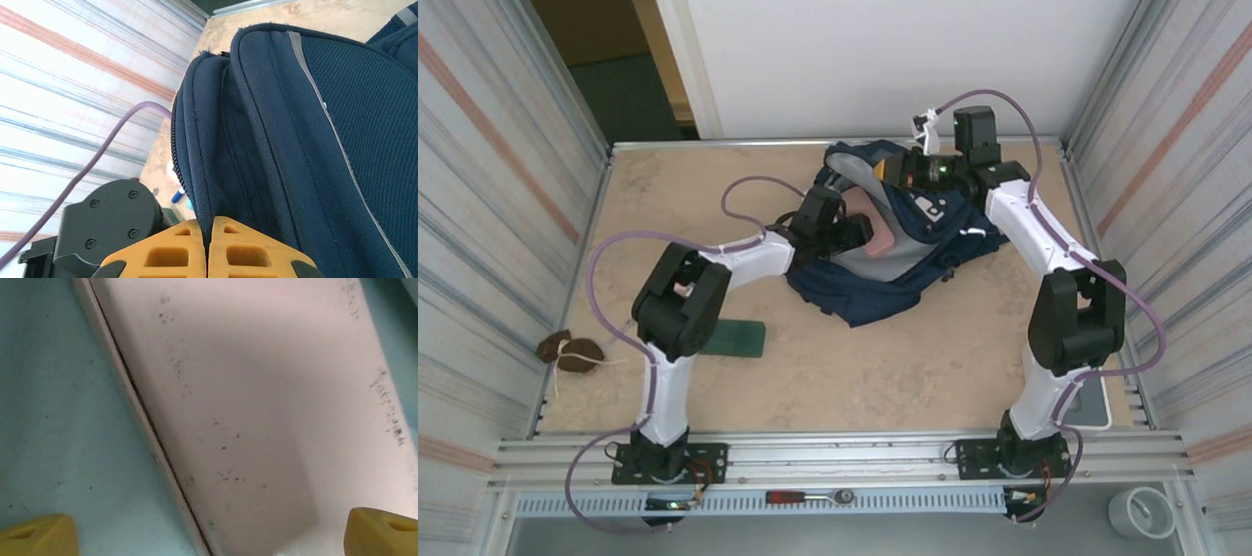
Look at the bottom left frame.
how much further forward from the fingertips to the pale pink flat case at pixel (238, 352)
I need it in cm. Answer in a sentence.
The fingertips would come level with the pale pink flat case at pixel (238, 352) after a forward move of 1.3 centimeters.
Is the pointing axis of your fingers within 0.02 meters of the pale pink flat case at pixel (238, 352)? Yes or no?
no
